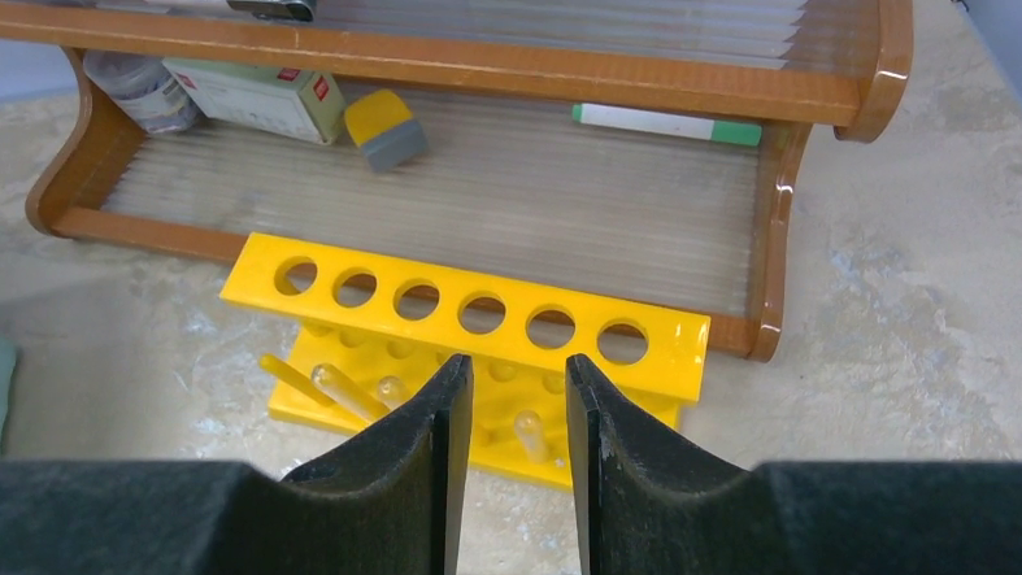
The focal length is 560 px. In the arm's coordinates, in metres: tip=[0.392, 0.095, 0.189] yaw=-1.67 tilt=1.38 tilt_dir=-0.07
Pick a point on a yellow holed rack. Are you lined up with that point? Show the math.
Yellow holed rack: at (520, 434)
Going straight down, the gripper lands at: (561, 483)
Gap right in the picture: about -0.013 m
Gap up in the picture: about 0.006 m
Picture right, in the arm's axes = (cos(yaw), sin(yaw)) = (cos(-1.67), sin(-1.67)) = (-0.099, -0.995)
Picture up, in the arm's axes = (-sin(yaw), cos(yaw)) = (0.995, -0.099)
Move = gap right * picture right + gap up * picture up = -0.013 * (-0.099, -0.995) + 0.006 * (0.995, -0.099) = (0.007, 0.012) m
Target = tip + move = (0.392, 0.095) + (0.007, 0.012) = (0.399, 0.107) m
Length of the move = sqrt(0.007^2 + 0.012^2) = 0.014 m
Lined up (within 0.02 m)? 0.014 < 0.02, so yes
